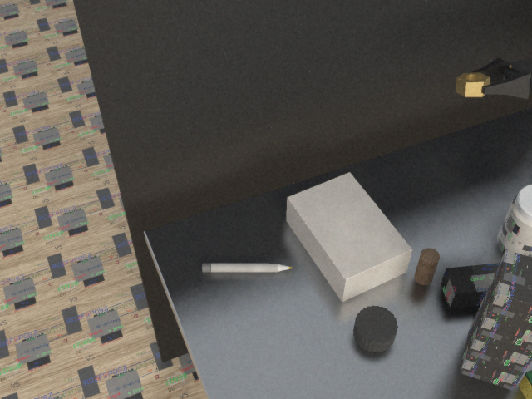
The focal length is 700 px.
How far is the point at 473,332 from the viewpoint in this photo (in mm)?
929

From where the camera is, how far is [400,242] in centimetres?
102.8

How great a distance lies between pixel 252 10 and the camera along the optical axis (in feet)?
3.361

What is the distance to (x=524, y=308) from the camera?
805mm

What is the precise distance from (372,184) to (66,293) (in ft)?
3.202

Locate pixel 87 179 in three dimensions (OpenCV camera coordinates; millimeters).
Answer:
(-529, -60, 2060)

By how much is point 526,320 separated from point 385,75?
22.41 inches

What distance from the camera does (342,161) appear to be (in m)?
1.383

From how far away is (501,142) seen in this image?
1.246 metres

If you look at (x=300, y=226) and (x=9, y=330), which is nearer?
(x=300, y=226)

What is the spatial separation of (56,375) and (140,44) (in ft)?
3.218

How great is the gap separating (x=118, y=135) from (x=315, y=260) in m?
0.367

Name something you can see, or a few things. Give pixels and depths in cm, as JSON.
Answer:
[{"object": "marker", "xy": [244, 268], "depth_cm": 105.6}, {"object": "box", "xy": [347, 236], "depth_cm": 103.4}]

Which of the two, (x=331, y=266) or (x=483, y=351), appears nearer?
(x=483, y=351)

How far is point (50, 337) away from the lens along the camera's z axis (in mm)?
1725

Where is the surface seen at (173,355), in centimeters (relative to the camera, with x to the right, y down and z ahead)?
(-22.4, 37.6, 167.6)

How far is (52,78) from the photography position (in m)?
2.351
